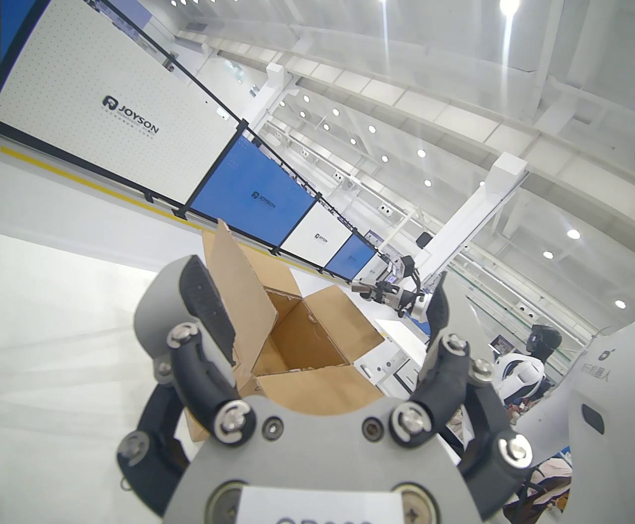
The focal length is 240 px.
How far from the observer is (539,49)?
5.070m

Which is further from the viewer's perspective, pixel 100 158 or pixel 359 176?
pixel 359 176

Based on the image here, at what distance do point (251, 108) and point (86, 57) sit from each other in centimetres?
740.3

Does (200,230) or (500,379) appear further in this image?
(200,230)

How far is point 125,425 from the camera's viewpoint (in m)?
0.307

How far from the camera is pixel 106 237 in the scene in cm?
150.2

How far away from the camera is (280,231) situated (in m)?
3.563

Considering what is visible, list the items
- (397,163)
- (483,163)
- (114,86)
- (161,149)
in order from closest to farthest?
(114,86), (161,149), (483,163), (397,163)

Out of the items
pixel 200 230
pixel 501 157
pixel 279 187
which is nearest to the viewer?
pixel 200 230

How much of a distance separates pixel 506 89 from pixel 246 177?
812.2 centimetres

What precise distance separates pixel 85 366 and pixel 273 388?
0.930 feet

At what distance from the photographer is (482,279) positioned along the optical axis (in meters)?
9.118

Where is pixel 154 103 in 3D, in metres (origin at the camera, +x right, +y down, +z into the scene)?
(-1.341, -1.261, 1.781)

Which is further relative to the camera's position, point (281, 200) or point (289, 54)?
point (289, 54)

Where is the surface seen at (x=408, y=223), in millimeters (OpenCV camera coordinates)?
(3221, -1474, 8947)

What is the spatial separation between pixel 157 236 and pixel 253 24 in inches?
394.15

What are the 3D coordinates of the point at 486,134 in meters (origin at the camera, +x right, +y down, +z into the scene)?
(5.060, -3.980, 7.093)

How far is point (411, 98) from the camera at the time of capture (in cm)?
787.4

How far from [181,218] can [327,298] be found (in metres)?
2.405

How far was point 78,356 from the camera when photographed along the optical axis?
329 mm

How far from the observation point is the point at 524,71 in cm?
569.7

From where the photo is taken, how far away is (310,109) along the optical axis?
9125 mm

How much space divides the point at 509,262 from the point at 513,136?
4588 millimetres
